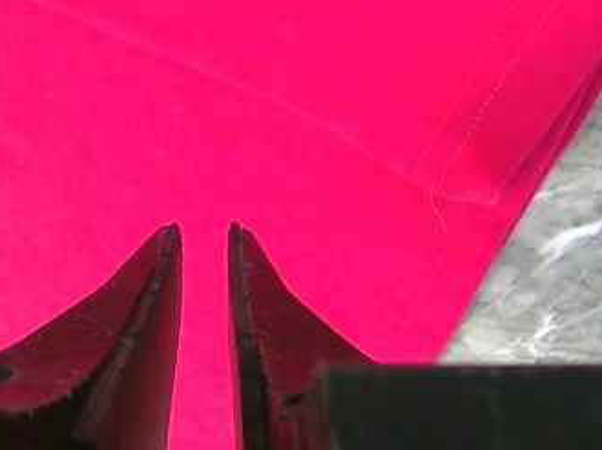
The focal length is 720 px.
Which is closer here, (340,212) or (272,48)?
(272,48)

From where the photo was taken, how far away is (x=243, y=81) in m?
0.198

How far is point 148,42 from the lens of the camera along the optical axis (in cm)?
19.9

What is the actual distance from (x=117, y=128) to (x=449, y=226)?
0.346ft

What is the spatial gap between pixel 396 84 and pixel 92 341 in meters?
0.122

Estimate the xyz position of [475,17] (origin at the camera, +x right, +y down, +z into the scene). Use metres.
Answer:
(0.041, -0.049, 0.169)

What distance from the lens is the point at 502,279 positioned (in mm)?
217

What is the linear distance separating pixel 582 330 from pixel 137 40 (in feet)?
0.506

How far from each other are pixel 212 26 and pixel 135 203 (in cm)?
7.5

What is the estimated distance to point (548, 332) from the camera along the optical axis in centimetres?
22.4

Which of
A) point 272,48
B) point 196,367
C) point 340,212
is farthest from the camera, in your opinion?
point 196,367

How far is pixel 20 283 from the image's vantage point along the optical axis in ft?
0.931

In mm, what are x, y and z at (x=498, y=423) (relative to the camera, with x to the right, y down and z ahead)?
(9, 9, 34)

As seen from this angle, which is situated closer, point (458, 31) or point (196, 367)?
point (458, 31)

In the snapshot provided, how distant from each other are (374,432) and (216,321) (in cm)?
23.4

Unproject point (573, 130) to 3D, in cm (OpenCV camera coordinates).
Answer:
(6.6, -2.3, 18.0)

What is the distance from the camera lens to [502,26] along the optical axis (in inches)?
6.63

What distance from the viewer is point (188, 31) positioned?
0.194 meters

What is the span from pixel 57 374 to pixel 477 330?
176 mm

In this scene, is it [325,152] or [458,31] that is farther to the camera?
[325,152]

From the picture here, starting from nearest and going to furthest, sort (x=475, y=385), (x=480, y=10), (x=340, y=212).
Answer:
(x=475, y=385) < (x=480, y=10) < (x=340, y=212)

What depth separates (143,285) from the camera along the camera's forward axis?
109 mm

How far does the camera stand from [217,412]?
29.4cm
